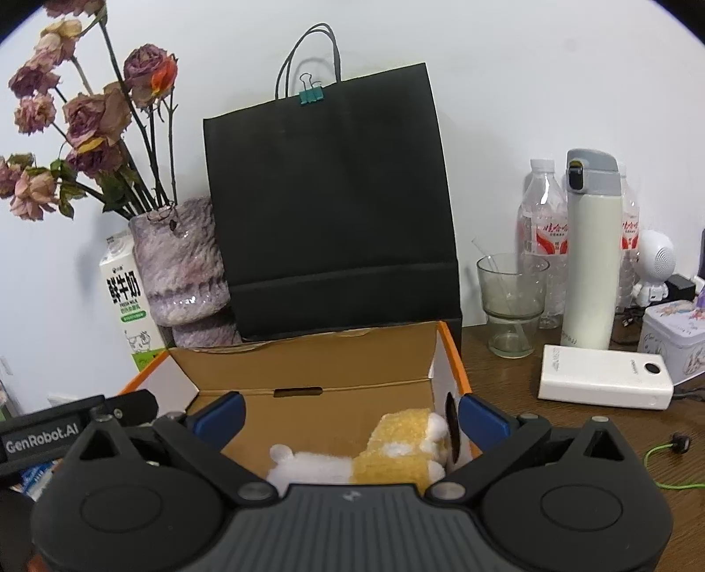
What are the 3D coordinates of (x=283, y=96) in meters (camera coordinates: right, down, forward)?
(-0.095, -0.298, 0.361)

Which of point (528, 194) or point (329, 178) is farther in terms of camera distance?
point (528, 194)

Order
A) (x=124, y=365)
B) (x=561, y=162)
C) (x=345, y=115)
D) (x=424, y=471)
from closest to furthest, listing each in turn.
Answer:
1. (x=424, y=471)
2. (x=345, y=115)
3. (x=561, y=162)
4. (x=124, y=365)

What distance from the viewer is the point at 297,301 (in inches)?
14.12

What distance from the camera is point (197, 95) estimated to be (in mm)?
364

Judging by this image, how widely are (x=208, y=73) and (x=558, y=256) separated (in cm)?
55.2

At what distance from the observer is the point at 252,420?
1.092ft

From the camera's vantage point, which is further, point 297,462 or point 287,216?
point 287,216

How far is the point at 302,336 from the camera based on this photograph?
1.116 feet

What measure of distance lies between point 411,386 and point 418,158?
0.763 feet

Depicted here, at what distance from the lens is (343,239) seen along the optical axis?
33.0 centimetres

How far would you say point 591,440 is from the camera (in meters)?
0.07

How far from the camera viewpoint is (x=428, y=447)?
0.19m

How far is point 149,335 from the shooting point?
1.403ft

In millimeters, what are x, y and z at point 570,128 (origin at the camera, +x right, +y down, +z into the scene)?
(305, -266, 327)

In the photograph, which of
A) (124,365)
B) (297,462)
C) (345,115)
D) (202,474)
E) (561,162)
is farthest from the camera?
(124,365)

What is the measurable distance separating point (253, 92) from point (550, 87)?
41.6 cm

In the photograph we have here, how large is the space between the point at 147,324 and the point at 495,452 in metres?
0.49

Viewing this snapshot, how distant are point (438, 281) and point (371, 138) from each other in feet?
0.52

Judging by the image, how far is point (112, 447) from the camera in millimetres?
67

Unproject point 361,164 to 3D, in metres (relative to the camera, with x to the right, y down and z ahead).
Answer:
(0.008, -0.151, 0.298)

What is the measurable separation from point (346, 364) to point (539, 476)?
0.30 m

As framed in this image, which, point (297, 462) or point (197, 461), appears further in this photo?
point (297, 462)
